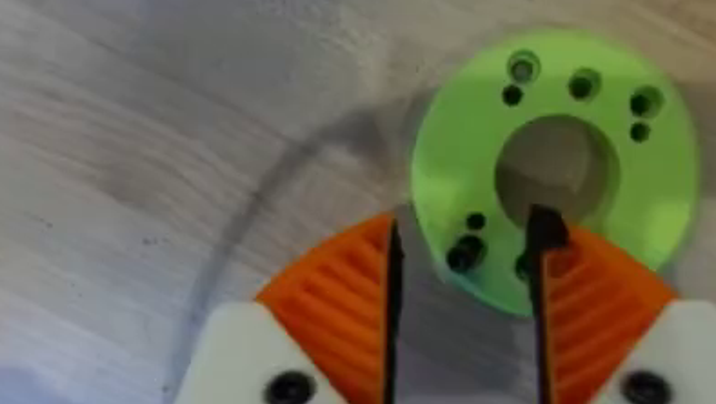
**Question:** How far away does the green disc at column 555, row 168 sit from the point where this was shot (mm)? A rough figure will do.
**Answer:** about 213 millimeters

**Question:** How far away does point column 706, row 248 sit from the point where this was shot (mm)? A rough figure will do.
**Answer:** about 210 millimeters

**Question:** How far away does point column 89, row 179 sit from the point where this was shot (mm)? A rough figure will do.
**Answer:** about 239 millimeters

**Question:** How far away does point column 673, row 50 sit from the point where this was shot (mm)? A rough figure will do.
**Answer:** about 212 millimeters

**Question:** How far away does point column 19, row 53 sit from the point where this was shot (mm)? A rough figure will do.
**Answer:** about 242 millimeters

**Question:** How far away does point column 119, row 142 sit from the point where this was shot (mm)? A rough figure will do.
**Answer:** about 237 millimeters

